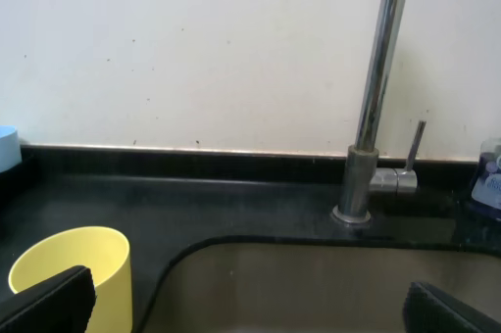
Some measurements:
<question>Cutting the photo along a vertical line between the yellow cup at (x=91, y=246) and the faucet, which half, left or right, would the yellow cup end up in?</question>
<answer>left</answer>
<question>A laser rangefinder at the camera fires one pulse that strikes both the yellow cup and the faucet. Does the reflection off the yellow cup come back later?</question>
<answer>no</answer>
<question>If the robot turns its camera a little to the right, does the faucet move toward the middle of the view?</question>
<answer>yes</answer>
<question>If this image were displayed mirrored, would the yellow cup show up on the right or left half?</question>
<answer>right</answer>
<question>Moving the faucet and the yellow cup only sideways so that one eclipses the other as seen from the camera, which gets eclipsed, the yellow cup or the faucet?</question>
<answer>the faucet</answer>
